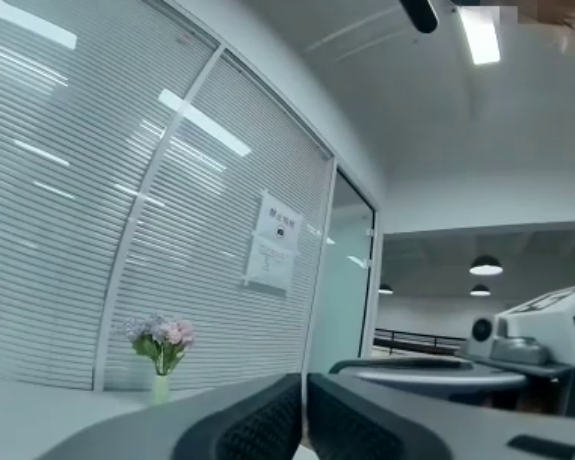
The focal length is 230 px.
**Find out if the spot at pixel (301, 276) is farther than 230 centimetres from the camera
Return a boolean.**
false

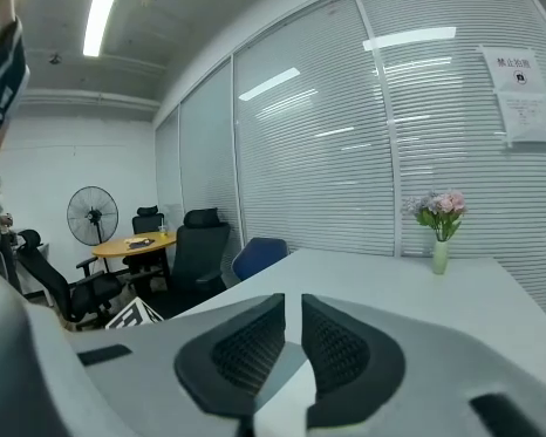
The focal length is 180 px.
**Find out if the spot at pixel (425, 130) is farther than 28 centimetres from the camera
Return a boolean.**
true

